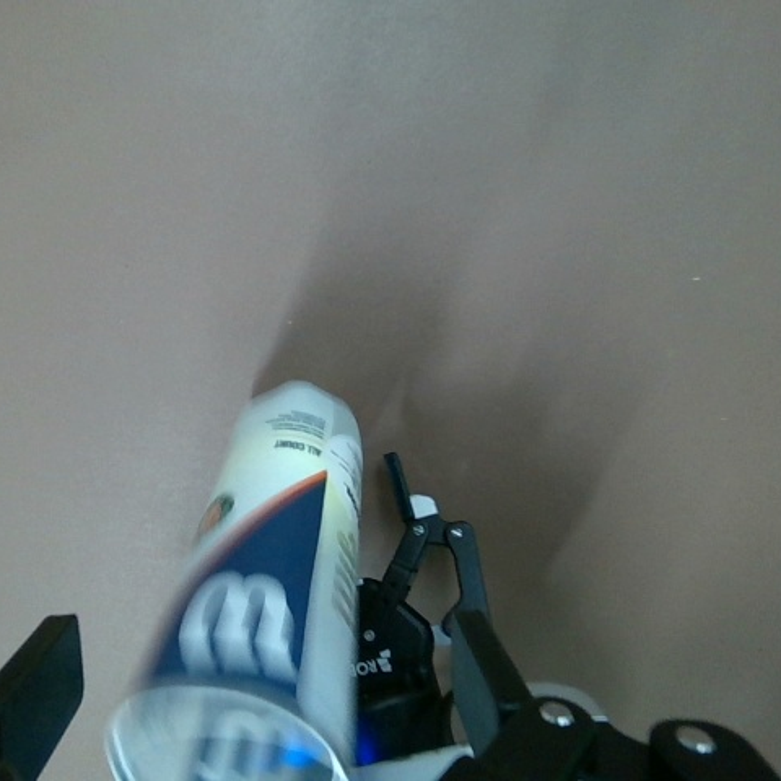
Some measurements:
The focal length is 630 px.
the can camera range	0.165 meters
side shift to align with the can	0.006 meters to the left
